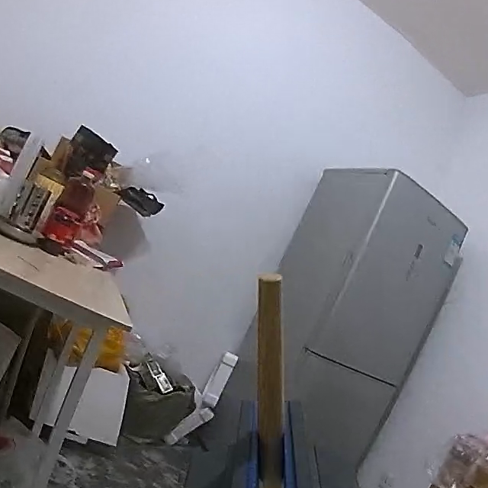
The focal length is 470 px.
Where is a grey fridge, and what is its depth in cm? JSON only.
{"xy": [368, 268], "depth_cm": 201.0}
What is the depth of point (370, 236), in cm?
197.7
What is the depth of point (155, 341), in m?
2.291
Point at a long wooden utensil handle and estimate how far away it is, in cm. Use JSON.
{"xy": [271, 399], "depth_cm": 10.4}
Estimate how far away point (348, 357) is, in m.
2.078
